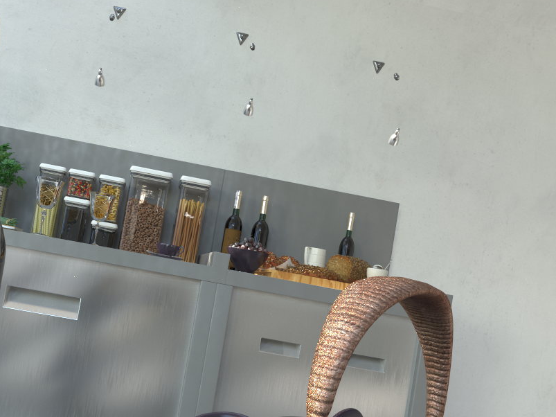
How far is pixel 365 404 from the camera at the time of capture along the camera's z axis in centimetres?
205

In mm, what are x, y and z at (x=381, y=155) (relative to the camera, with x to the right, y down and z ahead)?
(443, -225, 2738)

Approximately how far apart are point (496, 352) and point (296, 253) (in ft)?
3.21

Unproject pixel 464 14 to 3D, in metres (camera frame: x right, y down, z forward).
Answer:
(0.81, -0.84, 2.89)

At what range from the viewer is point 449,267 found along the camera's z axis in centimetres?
276

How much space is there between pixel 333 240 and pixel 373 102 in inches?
24.7

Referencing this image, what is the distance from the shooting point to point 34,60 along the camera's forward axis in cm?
245

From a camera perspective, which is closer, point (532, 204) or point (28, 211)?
point (28, 211)

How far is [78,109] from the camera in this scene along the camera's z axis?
2467 millimetres

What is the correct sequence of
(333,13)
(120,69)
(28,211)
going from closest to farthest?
1. (28,211)
2. (120,69)
3. (333,13)

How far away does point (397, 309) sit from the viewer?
2.08m

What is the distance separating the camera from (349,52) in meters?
2.75

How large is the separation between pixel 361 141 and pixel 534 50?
0.90 meters

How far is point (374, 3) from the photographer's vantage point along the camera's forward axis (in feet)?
9.19

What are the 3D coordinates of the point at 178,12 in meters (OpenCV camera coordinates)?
(-0.41, -0.83, 2.60)

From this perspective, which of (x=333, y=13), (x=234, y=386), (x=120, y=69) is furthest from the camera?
(x=333, y=13)

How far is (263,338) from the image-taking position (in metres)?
2.05

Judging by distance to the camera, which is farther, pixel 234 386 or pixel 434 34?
pixel 434 34

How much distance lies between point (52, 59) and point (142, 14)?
43 cm

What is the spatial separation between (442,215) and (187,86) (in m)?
1.23

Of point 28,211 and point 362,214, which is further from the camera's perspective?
point 362,214

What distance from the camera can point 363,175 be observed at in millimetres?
2712

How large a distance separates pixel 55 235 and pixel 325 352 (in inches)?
87.8
